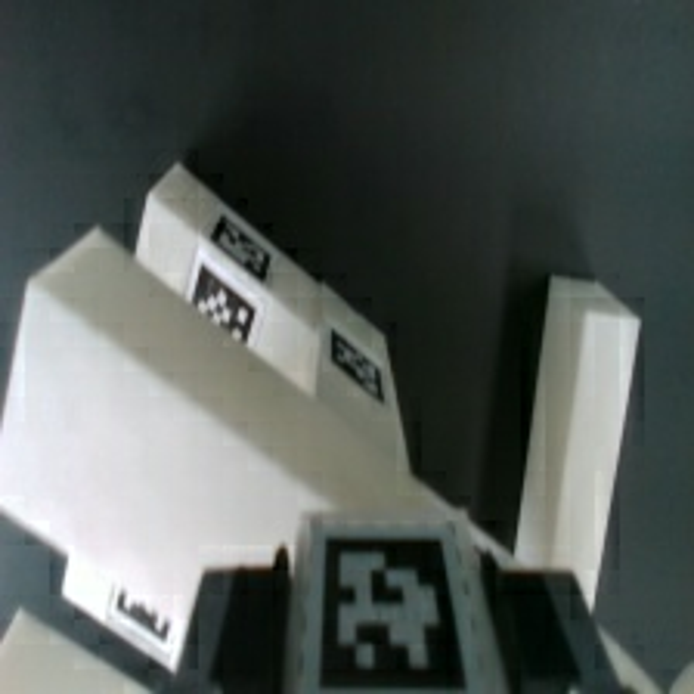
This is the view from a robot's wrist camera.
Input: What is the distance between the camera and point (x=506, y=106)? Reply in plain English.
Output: Roughly 19.2 cm.
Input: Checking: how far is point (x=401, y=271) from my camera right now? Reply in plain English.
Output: Roughly 20.3 cm from the viewpoint.
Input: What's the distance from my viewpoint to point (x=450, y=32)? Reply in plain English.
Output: Close to 18.7 cm.
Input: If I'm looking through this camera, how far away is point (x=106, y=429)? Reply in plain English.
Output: Its depth is about 10.3 cm.
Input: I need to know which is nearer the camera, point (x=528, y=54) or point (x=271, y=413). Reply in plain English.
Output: Point (x=271, y=413) is closest.
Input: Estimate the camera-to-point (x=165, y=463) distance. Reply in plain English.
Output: It's roughly 10.5 cm from the lens.
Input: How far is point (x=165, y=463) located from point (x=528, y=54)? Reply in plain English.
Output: About 15.7 cm.
